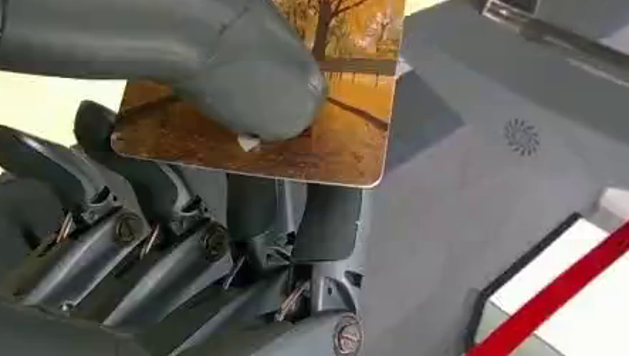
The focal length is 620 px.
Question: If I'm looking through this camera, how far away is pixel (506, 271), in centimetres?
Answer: Pixel (506, 271) sits about 347.0 centimetres away.

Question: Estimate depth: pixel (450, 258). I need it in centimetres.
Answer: Roughly 285.5 centimetres.

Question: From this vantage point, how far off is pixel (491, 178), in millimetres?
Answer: The depth is 2705 millimetres.

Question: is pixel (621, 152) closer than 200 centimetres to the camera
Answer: Yes

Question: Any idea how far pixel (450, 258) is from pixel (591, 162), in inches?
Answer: Somewhere around 63.4 inches.

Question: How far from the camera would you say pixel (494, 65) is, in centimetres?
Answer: Somewhere near 143.9 centimetres.

